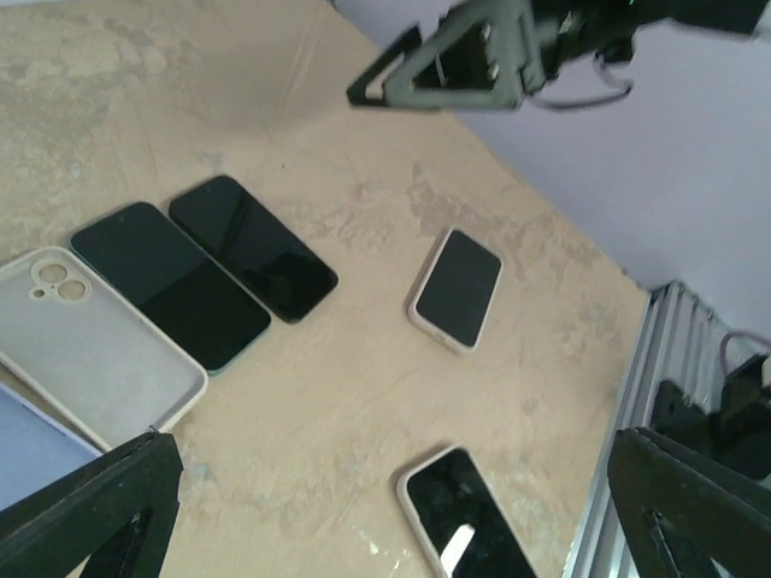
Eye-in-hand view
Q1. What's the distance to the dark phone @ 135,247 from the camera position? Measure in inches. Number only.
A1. 13.9

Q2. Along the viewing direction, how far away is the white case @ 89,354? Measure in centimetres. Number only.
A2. 30.5

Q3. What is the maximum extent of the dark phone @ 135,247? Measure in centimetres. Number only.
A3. 14.6

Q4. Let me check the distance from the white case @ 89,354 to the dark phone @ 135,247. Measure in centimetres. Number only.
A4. 8.9

